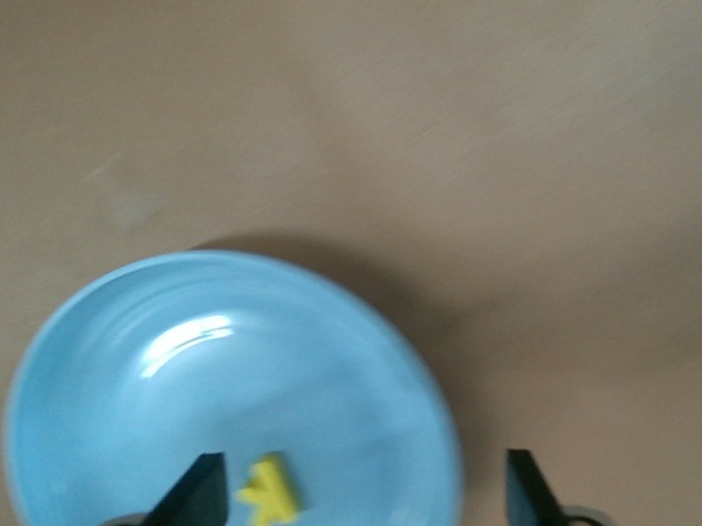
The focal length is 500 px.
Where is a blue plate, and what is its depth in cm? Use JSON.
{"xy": [185, 356], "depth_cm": 22.3}
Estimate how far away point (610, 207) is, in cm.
20.2
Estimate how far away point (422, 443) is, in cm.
21.3
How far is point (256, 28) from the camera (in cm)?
20.0
